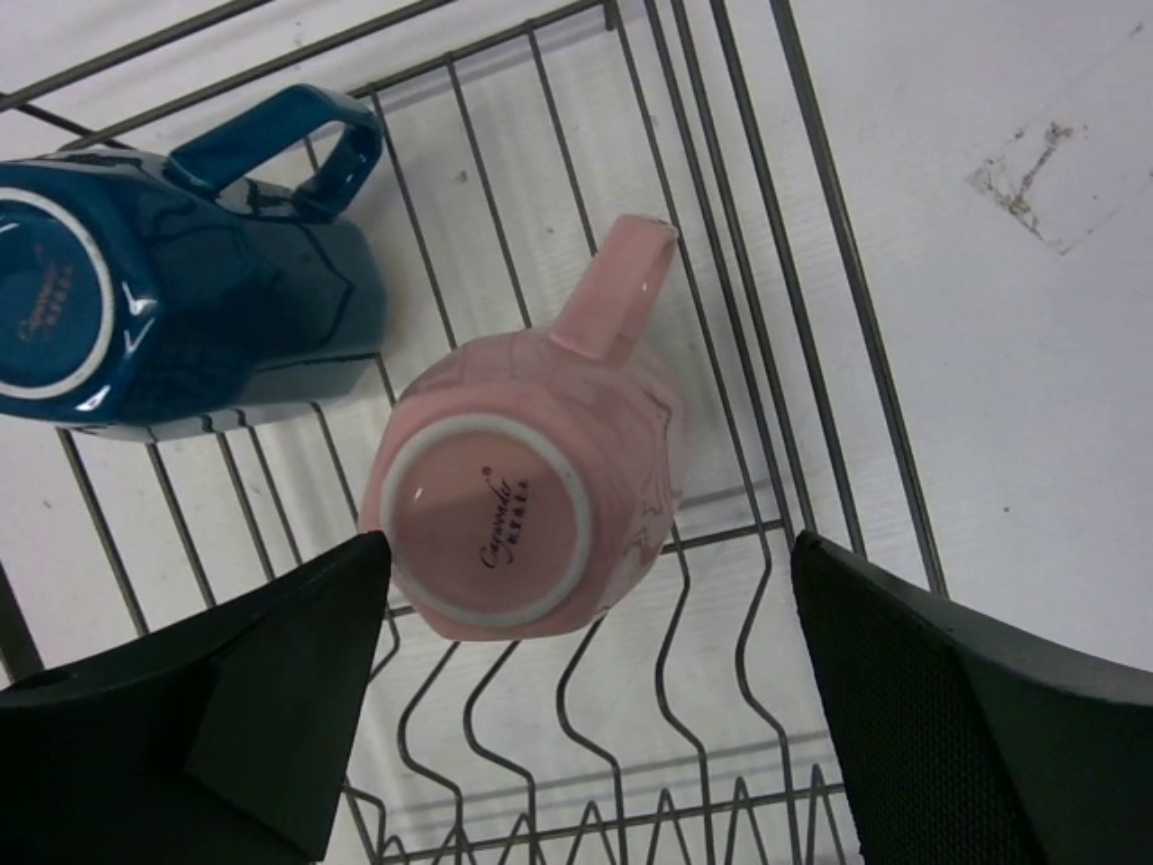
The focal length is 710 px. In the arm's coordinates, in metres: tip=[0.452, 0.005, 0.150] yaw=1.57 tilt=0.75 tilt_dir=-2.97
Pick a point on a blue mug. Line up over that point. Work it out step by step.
Blue mug: pixel (186, 296)
Spot straight below the gripper: (584, 528)
Offset right in the image ~ -0.096 m
Offset up in the image ~ 0.050 m
Image right, in the arm's axes = (cos(yaw), sin(yaw)) = (cos(1.57), sin(1.57)) = (0.001, 1.000)
Image up, in the arm's axes = (-sin(yaw), cos(yaw)) = (-1.000, 0.001)
Move = offset right * image right + offset up * image up = -0.096 * (0.001, 1.000) + 0.050 * (-1.000, 0.001) = (-0.050, -0.096) m
New position = tip + move = (0.452, 0.005) + (-0.050, -0.096) = (0.402, -0.091) m
Distance to move = sqrt((-0.050)**2 + (-0.096)**2) = 0.108 m
Lined up already (within 0.02 m)? 0.108 >= 0.02, so no
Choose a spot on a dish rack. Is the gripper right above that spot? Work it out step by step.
Dish rack: pixel (658, 734)
Spot straight below the gripper: (584, 528)
Offset right in the image ~ 0.008 m
Offset up in the image ~ -0.127 m
Image right, in the arm's axes = (cos(yaw), sin(yaw)) = (cos(1.57), sin(1.57)) = (0.001, 1.000)
Image up, in the arm's axes = (-sin(yaw), cos(yaw)) = (-1.000, 0.001)
Move = offset right * image right + offset up * image up = 0.008 * (0.001, 1.000) + (-0.127) * (-1.000, 0.001) = (0.127, 0.008) m
New position = tip + move = (0.452, 0.005) + (0.127, 0.008) = (0.579, 0.013) m
Distance to move = sqrt(0.127**2 + 0.008**2) = 0.127 m
Lined up (within 0.02 m)? 0.127 >= 0.02, so no
